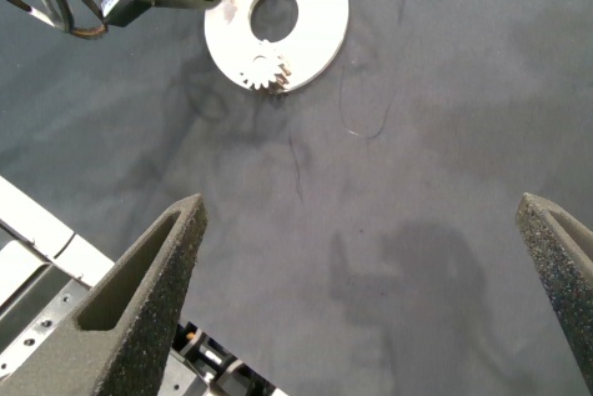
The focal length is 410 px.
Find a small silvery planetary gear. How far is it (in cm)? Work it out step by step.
Location: (266, 73)
Edge pixels: (251, 60), (287, 83)
Apparent span = √((287 − 251)² + (83 − 60)²) = 43 px
Actual span ≈ 3.7 cm
Depth = focal length × actual span ÷ apparent span = 410 × 3.7 ÷ 43 = 35.3 cm
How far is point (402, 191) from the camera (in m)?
0.35
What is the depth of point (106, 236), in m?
0.42
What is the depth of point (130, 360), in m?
0.08
